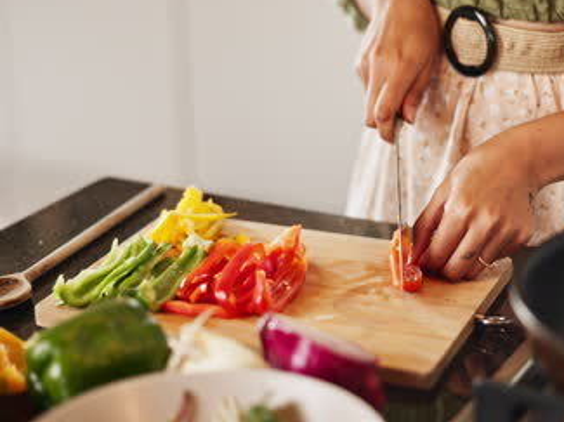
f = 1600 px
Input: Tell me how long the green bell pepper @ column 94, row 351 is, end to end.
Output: 0.10 m
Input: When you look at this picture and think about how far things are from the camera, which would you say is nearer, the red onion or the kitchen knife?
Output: The red onion
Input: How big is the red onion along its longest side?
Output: 0.10 m
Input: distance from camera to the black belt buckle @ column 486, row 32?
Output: 1.62 m
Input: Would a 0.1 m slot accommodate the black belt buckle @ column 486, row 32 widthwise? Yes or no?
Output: Yes
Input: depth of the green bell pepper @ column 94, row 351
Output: 1.17 m
